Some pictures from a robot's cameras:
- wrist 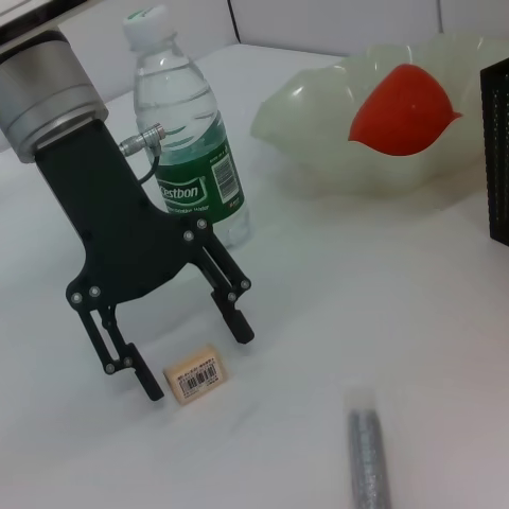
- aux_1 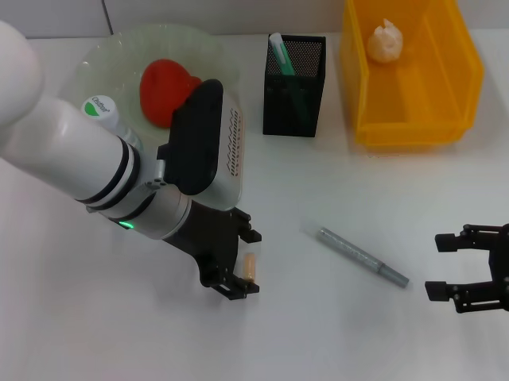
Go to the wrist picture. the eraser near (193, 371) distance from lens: 0.361 m
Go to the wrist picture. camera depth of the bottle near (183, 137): 0.443 m
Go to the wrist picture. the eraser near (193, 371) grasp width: 0.032 m
